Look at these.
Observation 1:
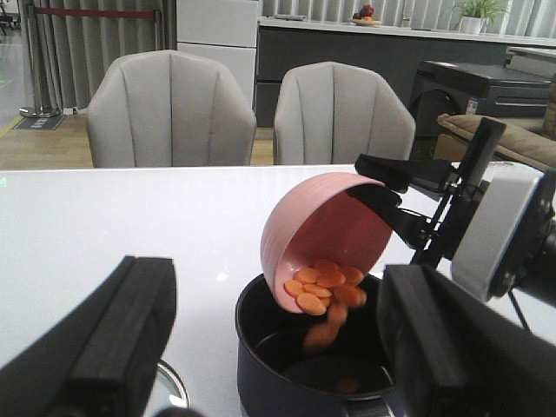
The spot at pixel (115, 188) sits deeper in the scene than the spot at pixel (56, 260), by 0.22m.
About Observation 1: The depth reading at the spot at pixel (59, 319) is 0.48m.
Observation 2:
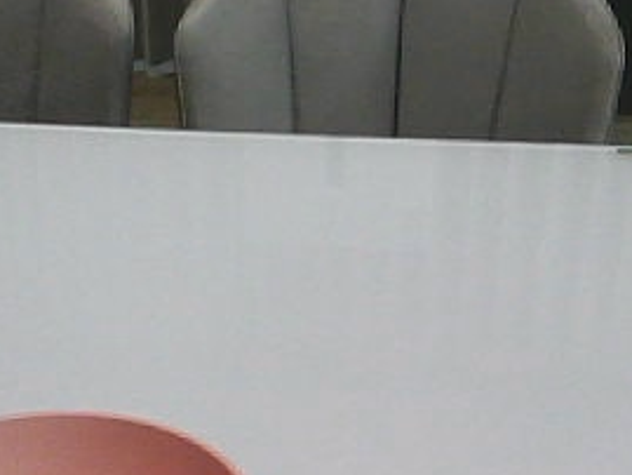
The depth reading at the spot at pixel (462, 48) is 1.28m.
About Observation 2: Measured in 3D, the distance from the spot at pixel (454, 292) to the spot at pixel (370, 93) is 0.70m.
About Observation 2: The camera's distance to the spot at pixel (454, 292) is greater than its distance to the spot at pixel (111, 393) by 0.12m.
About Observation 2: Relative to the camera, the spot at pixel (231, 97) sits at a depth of 1.25m.
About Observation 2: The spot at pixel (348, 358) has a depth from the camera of 0.57m.
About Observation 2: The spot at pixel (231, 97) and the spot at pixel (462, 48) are 0.26m apart.
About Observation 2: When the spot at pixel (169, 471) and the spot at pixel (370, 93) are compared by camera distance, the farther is the spot at pixel (370, 93).
